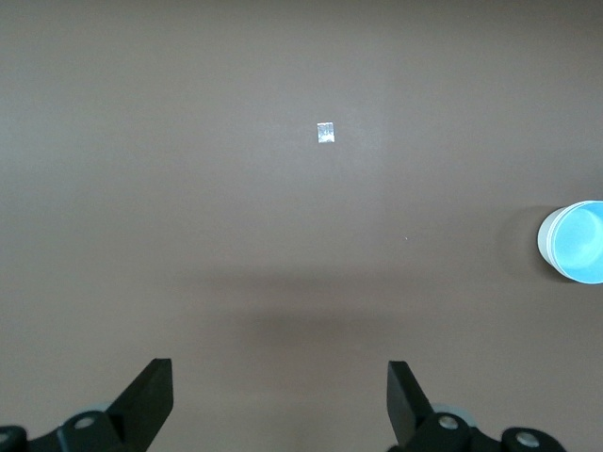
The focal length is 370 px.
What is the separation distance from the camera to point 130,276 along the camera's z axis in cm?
60.4

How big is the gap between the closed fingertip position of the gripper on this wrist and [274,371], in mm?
481

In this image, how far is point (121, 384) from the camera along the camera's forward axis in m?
0.624

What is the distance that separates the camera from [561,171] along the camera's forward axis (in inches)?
22.05

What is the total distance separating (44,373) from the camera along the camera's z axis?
24.71 inches

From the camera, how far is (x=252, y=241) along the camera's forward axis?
0.590 meters

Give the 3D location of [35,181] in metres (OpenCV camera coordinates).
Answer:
(-0.442, -0.080, 0.594)

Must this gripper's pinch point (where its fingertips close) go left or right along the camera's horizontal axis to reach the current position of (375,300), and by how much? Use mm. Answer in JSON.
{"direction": "right", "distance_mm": 125}

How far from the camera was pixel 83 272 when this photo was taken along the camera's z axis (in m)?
0.607

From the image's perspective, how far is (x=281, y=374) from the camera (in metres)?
0.611

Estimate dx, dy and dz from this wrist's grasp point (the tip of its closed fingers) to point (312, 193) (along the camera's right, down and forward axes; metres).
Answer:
(0.023, -0.120, 0.414)

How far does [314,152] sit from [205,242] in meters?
0.227

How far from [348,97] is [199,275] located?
0.370 m

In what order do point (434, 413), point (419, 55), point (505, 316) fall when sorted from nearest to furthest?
point (434, 413)
point (419, 55)
point (505, 316)

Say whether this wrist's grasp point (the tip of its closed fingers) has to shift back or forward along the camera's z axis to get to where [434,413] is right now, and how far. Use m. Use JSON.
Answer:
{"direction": "back", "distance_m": 0.053}

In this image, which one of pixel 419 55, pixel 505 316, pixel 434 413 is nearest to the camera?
pixel 434 413

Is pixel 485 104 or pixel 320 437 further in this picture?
pixel 320 437

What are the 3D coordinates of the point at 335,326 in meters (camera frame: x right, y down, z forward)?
(0.051, 0.158, 0.598)

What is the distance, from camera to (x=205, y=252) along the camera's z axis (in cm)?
59.5

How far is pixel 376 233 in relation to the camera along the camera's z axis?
0.581 meters

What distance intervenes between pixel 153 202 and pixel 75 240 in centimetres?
14.8

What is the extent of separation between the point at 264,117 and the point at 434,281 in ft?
1.231

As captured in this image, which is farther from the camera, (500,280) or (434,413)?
(500,280)

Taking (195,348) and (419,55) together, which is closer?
(419,55)

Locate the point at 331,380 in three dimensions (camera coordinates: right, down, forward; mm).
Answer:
(45, 252, 608)

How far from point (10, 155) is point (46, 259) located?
178 millimetres

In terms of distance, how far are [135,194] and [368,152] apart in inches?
14.98
